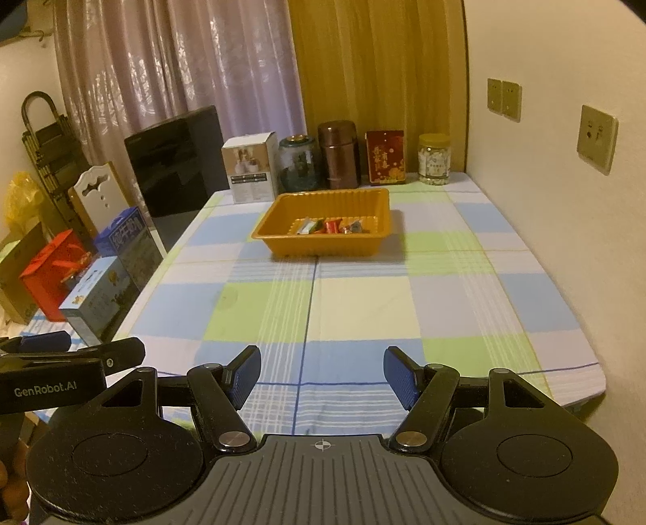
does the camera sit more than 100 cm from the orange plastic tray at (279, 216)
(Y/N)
N

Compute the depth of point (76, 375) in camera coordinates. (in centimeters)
It's roughly 10.4 cm from the lens.

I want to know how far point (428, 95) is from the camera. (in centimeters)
I'd say 74.2 cm.

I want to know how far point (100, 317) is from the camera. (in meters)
About 0.789 m.

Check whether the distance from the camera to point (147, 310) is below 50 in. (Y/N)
Y

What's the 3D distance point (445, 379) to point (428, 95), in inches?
Roughly 36.2 in.

